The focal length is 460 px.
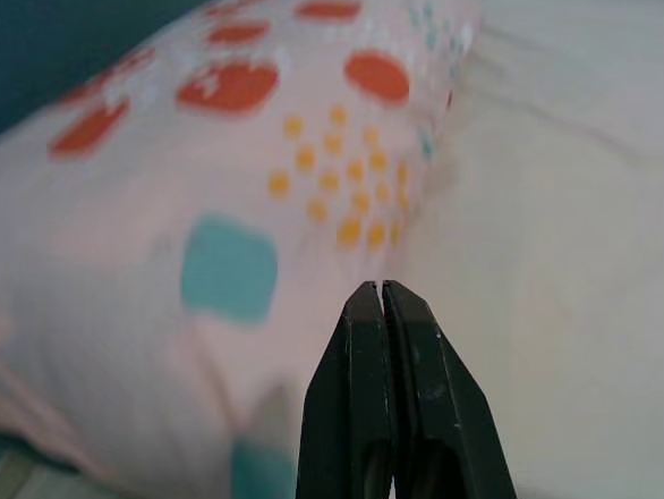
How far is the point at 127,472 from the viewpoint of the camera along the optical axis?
20.8cm

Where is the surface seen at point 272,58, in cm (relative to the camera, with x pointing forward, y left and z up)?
(31.9, 4.1, 13.3)

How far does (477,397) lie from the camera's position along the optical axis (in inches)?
2.96

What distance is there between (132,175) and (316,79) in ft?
0.445

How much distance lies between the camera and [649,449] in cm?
28.2

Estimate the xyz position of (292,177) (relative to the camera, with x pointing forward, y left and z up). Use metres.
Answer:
(0.255, 0.021, 0.040)

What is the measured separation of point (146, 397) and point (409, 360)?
163 mm

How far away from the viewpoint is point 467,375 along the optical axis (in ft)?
0.261

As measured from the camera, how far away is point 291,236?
23.6 centimetres

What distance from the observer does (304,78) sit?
30.5cm

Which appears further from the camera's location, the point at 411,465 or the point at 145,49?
the point at 145,49

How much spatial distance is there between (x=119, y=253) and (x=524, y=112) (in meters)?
0.458

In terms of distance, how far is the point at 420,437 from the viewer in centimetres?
6.7

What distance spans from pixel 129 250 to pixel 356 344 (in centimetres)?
17.2

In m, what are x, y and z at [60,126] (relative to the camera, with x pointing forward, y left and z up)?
(0.293, 0.172, 0.078)

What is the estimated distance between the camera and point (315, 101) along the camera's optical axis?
0.963 ft

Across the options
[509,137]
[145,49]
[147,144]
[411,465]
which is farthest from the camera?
[509,137]

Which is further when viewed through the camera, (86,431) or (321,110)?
(321,110)

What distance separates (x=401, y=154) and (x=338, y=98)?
57mm

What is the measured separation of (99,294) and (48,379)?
0.146ft

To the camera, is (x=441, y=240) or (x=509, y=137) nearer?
(x=441, y=240)

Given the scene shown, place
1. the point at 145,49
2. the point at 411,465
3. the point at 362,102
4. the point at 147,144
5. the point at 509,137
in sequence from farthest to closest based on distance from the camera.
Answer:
1. the point at 509,137
2. the point at 145,49
3. the point at 362,102
4. the point at 147,144
5. the point at 411,465

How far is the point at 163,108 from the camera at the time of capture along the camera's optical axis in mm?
283
